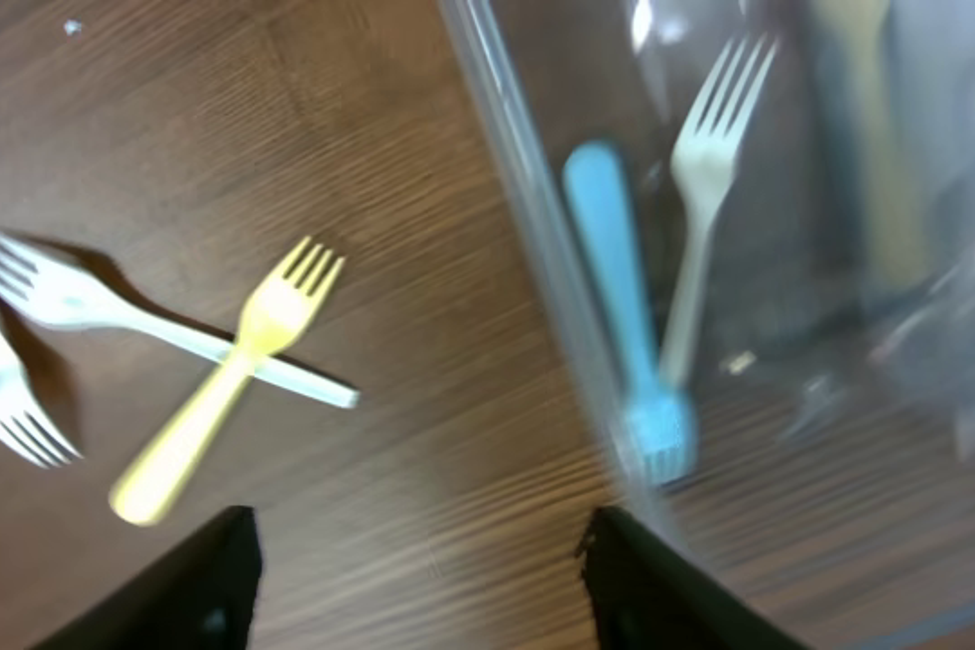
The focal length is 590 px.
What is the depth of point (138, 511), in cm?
27.6
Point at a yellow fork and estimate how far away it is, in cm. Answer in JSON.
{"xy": [280, 307], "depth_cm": 25.2}
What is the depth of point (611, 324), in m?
0.259
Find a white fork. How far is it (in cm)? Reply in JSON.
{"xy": [706, 150], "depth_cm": 24.1}
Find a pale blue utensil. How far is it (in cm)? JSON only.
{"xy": [658, 408], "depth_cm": 27.0}
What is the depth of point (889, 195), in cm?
24.9
